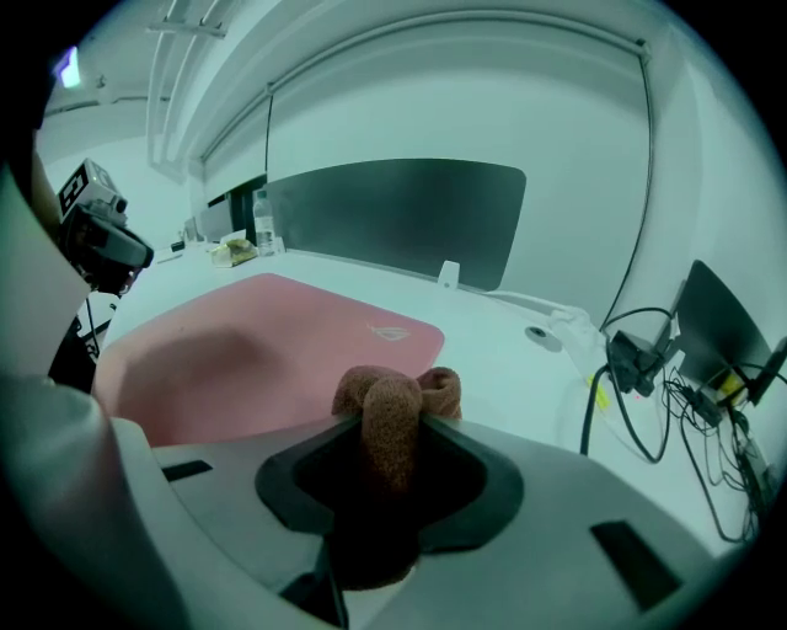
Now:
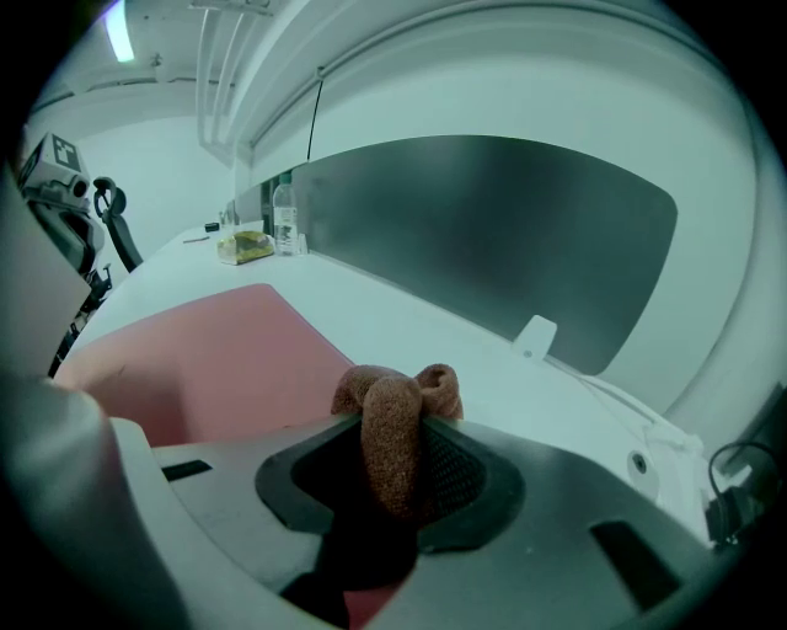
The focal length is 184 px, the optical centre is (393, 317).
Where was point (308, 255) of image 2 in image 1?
[286, 253]
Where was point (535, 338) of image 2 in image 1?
[449, 275]
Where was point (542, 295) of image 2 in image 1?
[449, 245]
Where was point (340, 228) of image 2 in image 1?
[312, 228]
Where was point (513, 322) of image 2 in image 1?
[434, 267]
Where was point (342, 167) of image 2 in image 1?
[309, 183]
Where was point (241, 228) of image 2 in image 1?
[229, 238]
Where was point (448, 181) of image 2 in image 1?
[382, 189]
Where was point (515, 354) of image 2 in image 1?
[440, 288]
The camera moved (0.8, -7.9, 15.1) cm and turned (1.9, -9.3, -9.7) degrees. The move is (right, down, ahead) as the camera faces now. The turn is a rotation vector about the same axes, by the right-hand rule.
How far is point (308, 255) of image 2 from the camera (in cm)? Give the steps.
Same point in image 1: (286, 253)
Lens distortion: too large to triangulate
Estimated depth: about 48.8 cm
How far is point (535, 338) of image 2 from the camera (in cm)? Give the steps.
Same point in image 1: (449, 275)
Lens distortion: too large to triangulate
Estimated depth: about 19.7 cm
